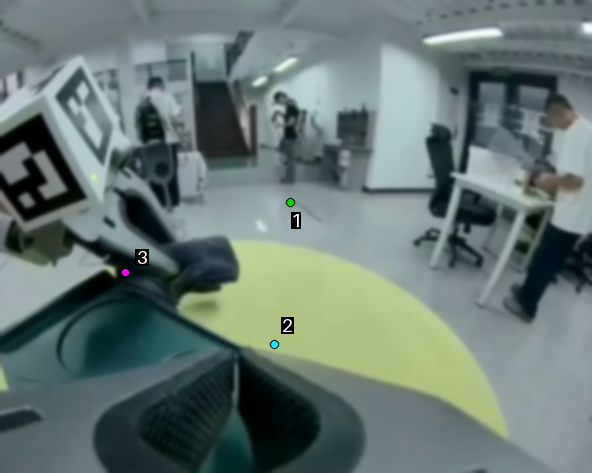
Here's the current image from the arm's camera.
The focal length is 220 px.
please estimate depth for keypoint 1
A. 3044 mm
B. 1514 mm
A
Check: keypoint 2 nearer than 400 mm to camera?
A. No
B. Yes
B
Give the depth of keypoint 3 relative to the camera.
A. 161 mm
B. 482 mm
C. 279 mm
A
